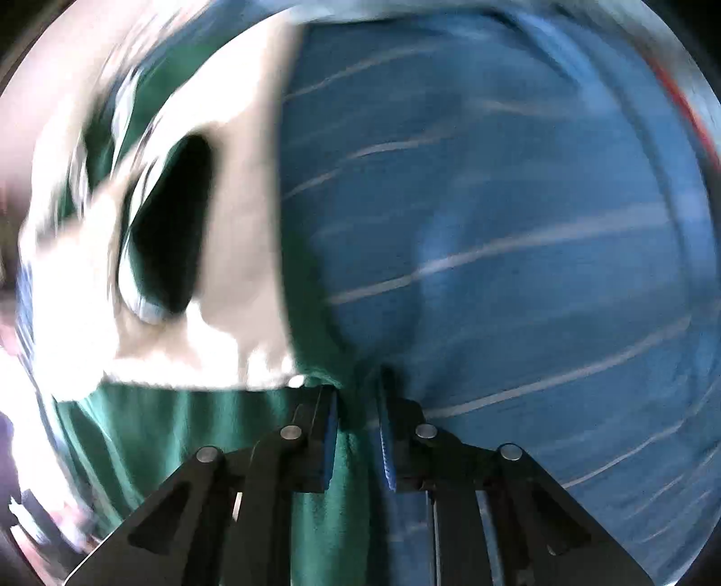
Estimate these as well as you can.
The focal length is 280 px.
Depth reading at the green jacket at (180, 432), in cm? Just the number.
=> 13.3
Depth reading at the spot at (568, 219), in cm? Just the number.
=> 8.5
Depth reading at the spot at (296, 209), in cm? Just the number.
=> 11.7
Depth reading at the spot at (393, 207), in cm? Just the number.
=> 10.6
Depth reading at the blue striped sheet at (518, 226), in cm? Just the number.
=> 9.2
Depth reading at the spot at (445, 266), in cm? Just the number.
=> 10.0
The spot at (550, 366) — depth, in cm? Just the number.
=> 8.8
